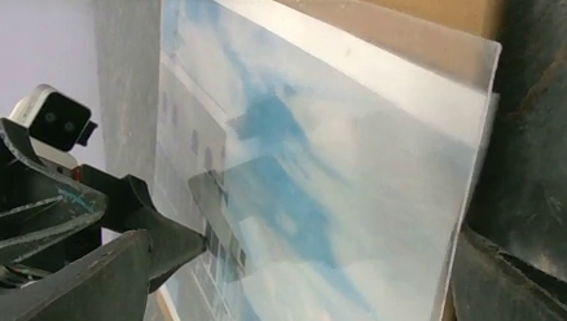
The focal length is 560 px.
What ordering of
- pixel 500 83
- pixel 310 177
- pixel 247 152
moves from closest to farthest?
1. pixel 500 83
2. pixel 310 177
3. pixel 247 152

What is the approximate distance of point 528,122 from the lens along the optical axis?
0.145 m

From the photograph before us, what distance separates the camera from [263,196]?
0.992ft

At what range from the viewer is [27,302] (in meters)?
0.094

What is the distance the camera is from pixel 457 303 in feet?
0.452

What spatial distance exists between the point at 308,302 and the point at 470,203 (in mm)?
116

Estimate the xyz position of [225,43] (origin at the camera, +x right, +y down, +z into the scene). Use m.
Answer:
(-0.035, -0.071, 0.344)

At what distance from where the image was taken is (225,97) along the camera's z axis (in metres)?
0.349

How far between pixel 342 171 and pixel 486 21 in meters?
0.091

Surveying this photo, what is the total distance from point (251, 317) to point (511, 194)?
0.686 feet

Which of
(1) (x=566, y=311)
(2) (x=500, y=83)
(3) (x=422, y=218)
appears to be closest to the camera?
(1) (x=566, y=311)

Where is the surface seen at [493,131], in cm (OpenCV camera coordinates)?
(6.0, -0.8, 15.7)

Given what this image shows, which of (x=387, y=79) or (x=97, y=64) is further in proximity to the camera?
(x=97, y=64)

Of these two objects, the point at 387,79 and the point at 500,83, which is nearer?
the point at 500,83

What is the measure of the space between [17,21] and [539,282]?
3.316ft

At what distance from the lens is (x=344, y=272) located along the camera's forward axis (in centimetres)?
22.7

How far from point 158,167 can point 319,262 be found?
0.313 m

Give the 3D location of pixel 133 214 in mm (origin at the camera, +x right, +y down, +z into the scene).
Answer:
(-118, 43, 448)

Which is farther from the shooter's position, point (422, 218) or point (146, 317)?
point (146, 317)

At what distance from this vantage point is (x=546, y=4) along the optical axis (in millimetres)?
139

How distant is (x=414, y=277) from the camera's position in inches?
7.31

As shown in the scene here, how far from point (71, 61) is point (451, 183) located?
3.015ft

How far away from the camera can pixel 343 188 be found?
22.6cm
